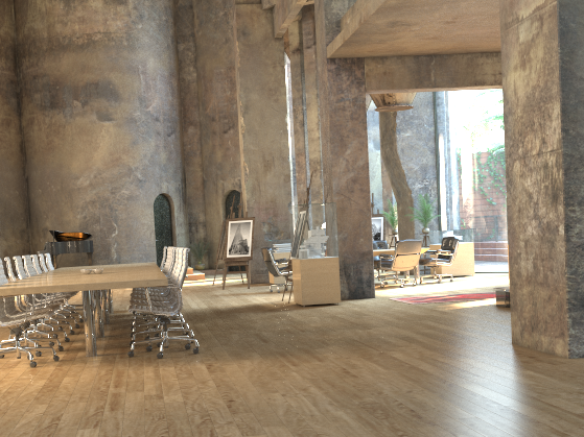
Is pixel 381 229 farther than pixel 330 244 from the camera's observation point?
No

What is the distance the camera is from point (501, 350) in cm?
786

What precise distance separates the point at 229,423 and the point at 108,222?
22.7 meters

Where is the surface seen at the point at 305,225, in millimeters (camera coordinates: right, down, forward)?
(743, 444, 51774)

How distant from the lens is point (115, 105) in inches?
1085

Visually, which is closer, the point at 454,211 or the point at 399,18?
the point at 399,18

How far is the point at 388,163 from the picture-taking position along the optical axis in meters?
22.7

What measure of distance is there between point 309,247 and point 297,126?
4289mm

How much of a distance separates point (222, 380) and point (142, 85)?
2205cm

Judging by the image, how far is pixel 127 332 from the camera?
11.3 metres

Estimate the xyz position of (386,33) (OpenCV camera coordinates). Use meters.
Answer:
(1.31, -2.59, 13.32)

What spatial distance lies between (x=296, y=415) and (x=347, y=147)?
9.74m

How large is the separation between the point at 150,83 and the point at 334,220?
2412 centimetres

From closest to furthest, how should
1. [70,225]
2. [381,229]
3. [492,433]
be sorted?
1. [492,433]
2. [381,229]
3. [70,225]

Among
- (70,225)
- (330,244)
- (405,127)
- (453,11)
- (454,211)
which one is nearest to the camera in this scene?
(453,11)

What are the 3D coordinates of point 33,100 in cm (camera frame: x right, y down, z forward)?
(-786, -358, 2804)

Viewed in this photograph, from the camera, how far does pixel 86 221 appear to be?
27359 millimetres

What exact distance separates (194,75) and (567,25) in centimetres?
2343

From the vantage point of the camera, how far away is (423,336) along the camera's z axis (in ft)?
30.3

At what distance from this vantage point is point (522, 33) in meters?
7.91

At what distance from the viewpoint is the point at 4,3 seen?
93.3 feet

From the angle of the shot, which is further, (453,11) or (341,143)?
(341,143)

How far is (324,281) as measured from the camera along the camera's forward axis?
544 inches
